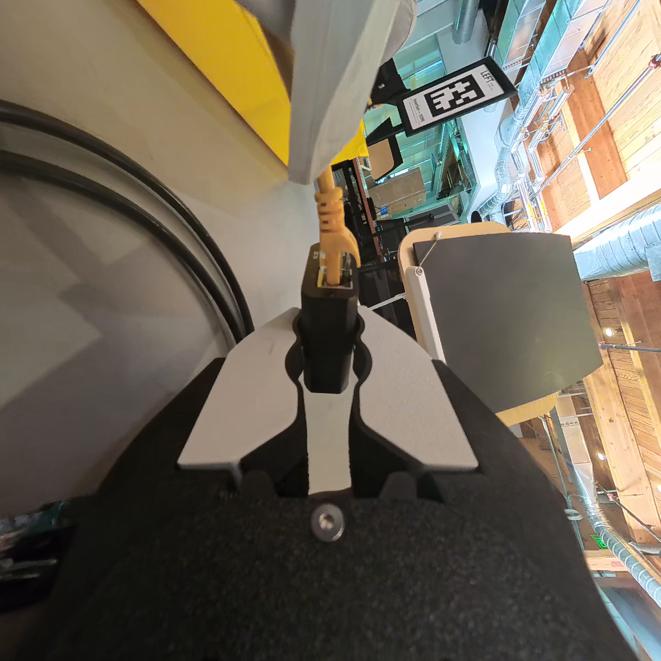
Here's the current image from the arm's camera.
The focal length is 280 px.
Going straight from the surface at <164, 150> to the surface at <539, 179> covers 5555 millimeters.
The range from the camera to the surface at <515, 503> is 56 millimeters.
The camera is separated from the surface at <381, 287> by 1834 millimeters.
